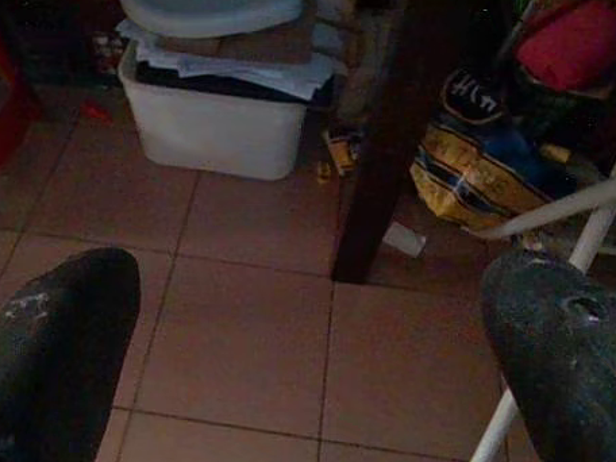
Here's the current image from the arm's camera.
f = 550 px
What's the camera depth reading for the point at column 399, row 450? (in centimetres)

About 78.8 centimeters from the camera.

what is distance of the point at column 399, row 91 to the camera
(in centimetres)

That's 62.4 centimeters.

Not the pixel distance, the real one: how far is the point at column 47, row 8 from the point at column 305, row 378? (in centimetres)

About 82.1 centimeters apart.

